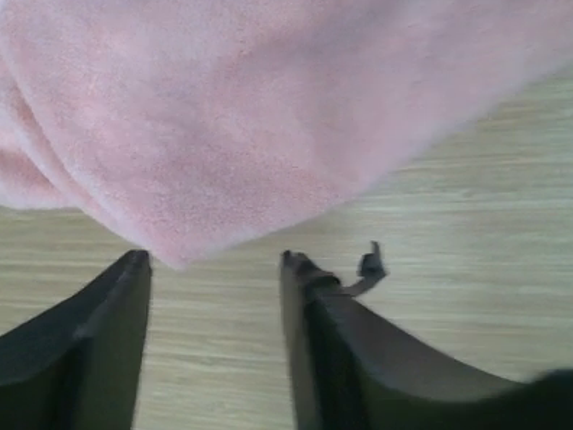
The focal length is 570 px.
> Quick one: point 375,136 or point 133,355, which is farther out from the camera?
point 375,136
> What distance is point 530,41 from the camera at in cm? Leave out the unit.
26.6
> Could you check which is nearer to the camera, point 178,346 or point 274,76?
point 274,76
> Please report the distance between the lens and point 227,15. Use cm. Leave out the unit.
29.7
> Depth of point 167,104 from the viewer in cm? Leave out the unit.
32.2
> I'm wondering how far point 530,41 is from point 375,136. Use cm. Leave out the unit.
8.2
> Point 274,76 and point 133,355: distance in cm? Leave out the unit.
21.1
